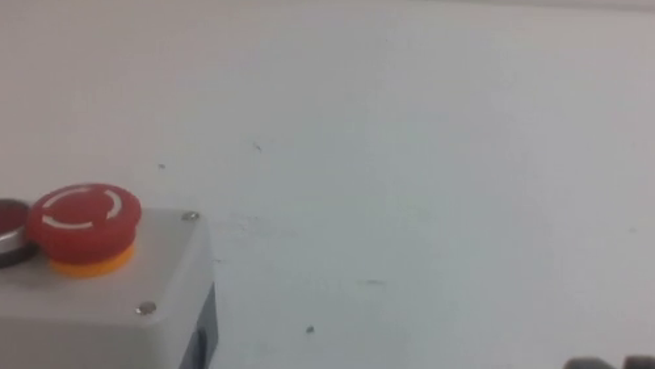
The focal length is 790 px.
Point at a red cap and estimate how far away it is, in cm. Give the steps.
Position in the image: (82, 225)
Opposite edges: (28, 224), (135, 224)
Size in pixels = 135 - 28 = 107 px
Actual size ≈ 3.5 cm
Depth = focal length * actual size / size in pixels = 790 * 3.5 / 107 = 25.8 cm
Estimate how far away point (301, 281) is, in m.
0.383
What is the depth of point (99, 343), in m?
0.264
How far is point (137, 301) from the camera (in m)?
0.266
